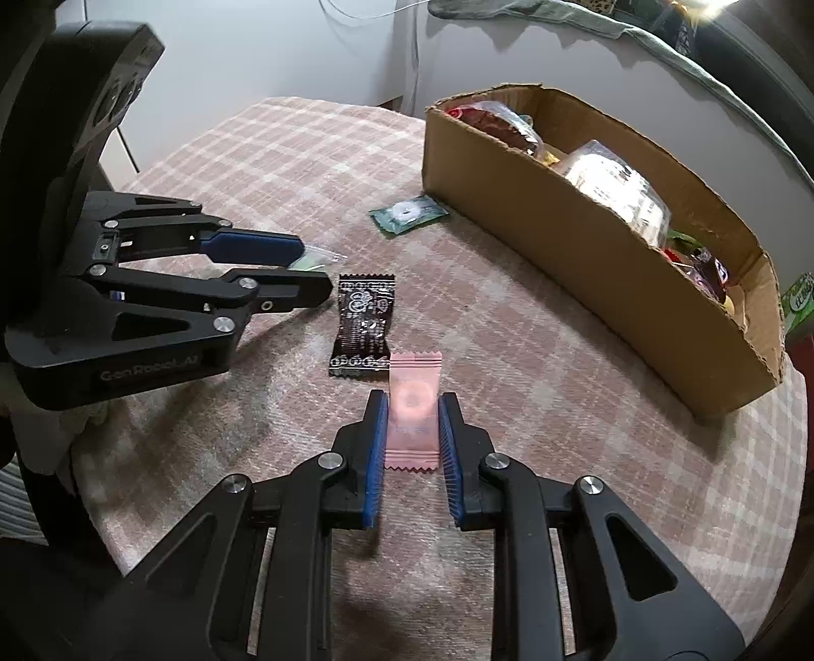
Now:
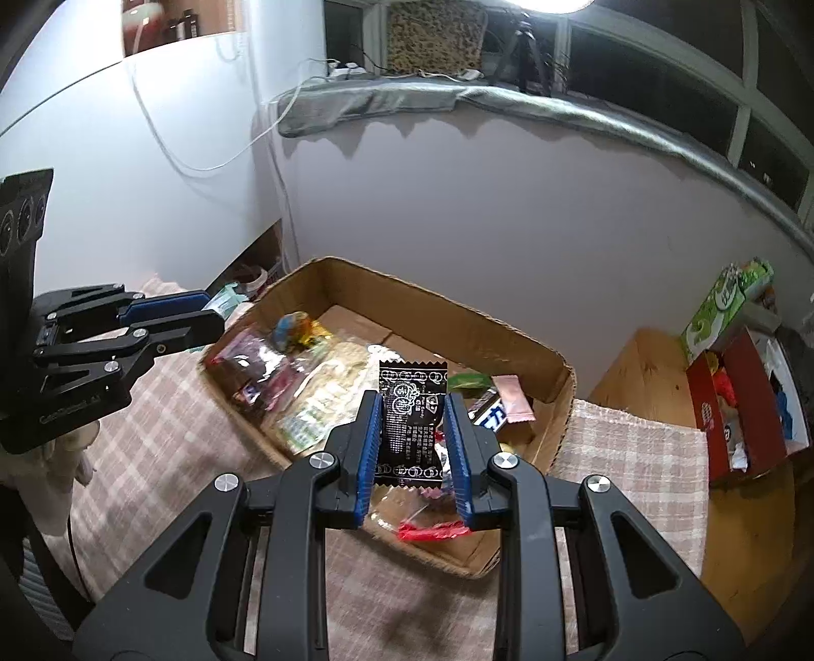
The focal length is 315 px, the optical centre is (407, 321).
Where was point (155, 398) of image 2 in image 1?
[288, 180]
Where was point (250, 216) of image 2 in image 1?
[378, 81]
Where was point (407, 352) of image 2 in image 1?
hidden
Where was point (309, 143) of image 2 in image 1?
[458, 28]
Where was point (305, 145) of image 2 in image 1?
[453, 29]
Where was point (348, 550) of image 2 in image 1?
[611, 385]
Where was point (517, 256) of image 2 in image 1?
hidden
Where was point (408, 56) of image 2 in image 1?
out of view
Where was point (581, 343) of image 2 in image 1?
hidden
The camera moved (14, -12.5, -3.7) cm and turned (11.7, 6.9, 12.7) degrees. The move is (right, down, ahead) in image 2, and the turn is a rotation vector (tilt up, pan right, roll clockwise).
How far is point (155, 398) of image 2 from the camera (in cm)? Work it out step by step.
Match in image 1: (288, 180)
Lens distortion: too large to triangulate
Depth: about 25.5 cm
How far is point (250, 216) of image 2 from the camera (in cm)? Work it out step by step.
Match in image 1: (378, 81)
Lens distortion: too large to triangulate
Depth: about 65.3 cm
